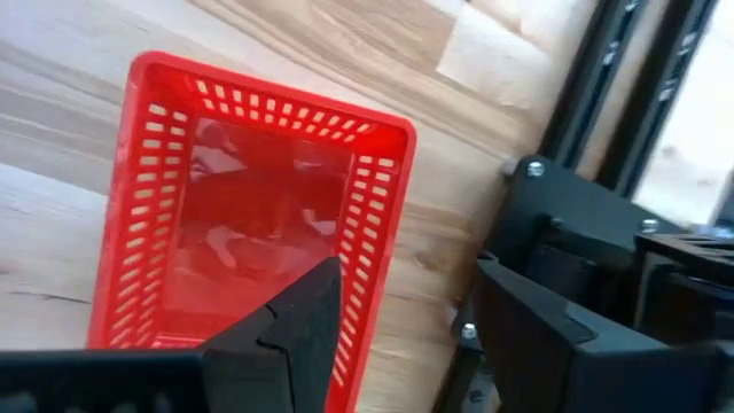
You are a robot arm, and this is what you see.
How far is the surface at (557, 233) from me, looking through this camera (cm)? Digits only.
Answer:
23.1
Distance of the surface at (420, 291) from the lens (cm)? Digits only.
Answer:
25.0
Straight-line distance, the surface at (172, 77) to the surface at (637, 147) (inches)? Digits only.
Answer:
11.3
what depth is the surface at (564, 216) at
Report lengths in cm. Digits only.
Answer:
23.6
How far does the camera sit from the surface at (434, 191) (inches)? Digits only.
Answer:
9.5
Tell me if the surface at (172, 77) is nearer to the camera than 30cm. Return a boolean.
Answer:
true
